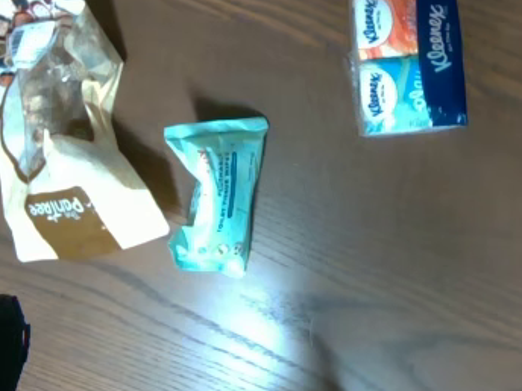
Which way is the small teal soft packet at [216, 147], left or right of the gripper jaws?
Left

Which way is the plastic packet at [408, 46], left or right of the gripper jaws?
Right

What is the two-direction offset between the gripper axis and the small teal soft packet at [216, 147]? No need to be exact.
Left by 3 centimetres, down by 9 centimetres

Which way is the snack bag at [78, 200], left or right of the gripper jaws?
Left

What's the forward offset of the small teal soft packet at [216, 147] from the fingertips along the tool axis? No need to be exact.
26 centimetres

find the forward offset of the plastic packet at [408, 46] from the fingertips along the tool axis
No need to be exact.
27 centimetres

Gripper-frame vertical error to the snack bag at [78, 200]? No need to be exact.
Down by 13 centimetres

